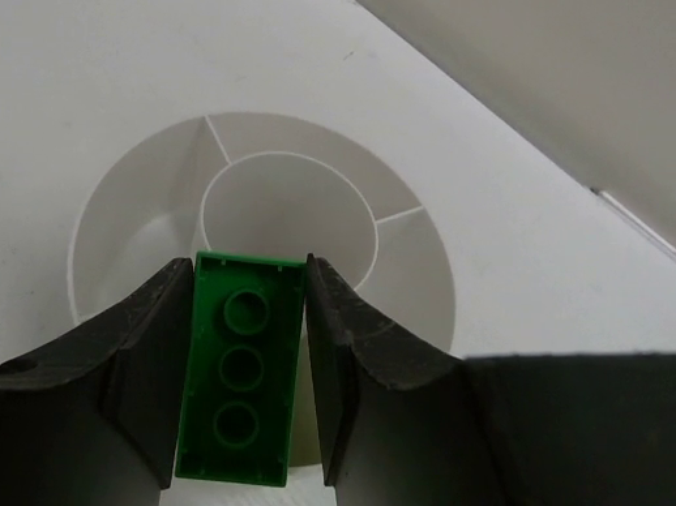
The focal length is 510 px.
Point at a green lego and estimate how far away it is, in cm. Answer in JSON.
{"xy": [234, 437], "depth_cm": 13.2}
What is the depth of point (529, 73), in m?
0.422
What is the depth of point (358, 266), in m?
0.181
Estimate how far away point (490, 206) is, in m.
0.367
